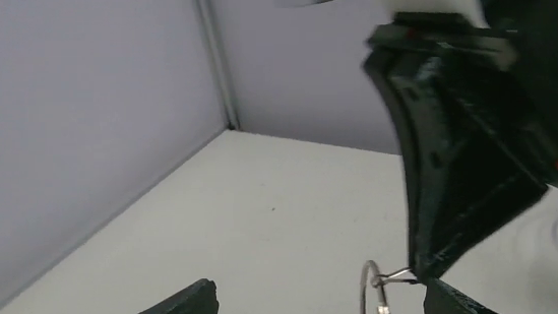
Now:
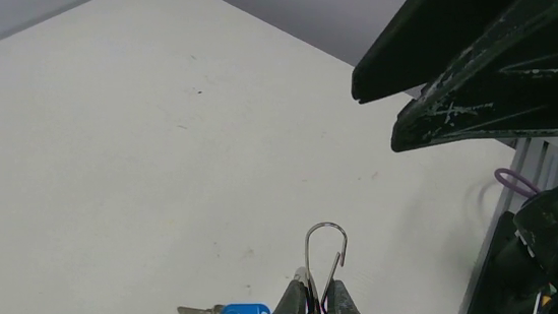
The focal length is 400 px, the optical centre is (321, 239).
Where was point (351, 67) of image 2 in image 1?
[395, 156]
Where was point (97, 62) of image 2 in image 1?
[191, 208]
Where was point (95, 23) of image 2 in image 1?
[185, 181]
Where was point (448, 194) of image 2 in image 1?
[519, 237]
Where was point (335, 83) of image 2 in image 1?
[385, 172]
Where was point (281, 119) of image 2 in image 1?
[345, 212]
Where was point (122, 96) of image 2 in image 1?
[214, 227]
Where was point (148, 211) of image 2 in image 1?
[251, 313]
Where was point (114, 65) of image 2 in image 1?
[204, 206]
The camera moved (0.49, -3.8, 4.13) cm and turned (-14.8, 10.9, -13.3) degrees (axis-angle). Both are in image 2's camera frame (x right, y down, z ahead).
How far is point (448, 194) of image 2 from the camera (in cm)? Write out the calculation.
Match in image 1: (519, 237)
Lens distortion: small
Without the rotation = (519, 237) rotated by (14.8, -10.9, 13.3) degrees = (442, 171)
Disparity in y = 171 - 194 = -23 px
Pixels from centre = 171 - 239 = -68 px
Depth = (focal length * move down - pixels from centre * move ahead) / disparity = (400 * (-3.8) - (-68) * 4.13) / (-23) = (-1520 - (-280.84)) / (-23) = -1239.16 / (-23) = 53.9 cm
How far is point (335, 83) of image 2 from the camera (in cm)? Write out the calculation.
Match in image 1: (385, 172)
Lens distortion: small
Without the rotation = (385, 172) rotated by (14.8, -10.9, 13.3) degrees = (338, 70)
Disparity in y = 70 - 83 = -13 px
Pixels from centre = 70 - 239 = -169 px
Depth = (focal length * move down - pixels from centre * move ahead) / disparity = (400 * (-3.8) - (-169) * 4.13) / (-13) = (-1520 - (-697.97)) / (-13) = -822.03 / (-13) = 63.2 cm
